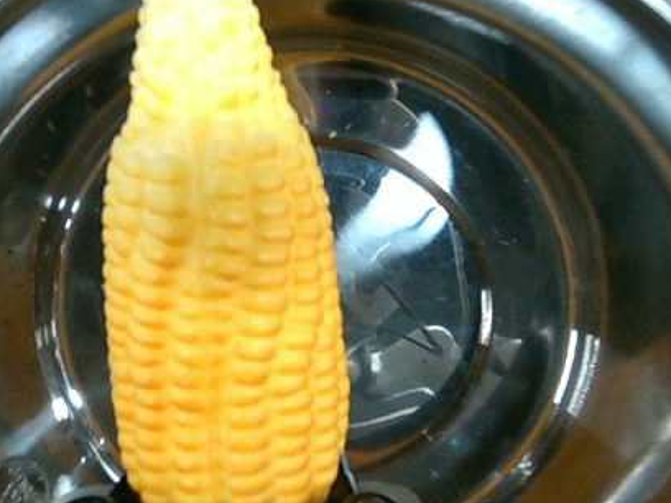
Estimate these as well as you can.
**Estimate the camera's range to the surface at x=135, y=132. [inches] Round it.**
The camera is 4 inches from the surface at x=135, y=132.

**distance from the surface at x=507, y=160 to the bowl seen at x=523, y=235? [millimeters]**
Roughly 29 millimeters in a straight line.

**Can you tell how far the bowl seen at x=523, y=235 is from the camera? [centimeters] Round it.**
Somewhere near 23 centimeters.

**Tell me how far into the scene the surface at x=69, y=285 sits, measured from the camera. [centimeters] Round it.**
The camera is 21 centimeters from the surface at x=69, y=285.

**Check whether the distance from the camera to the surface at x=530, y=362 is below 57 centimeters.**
yes

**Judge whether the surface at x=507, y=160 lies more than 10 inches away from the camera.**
no

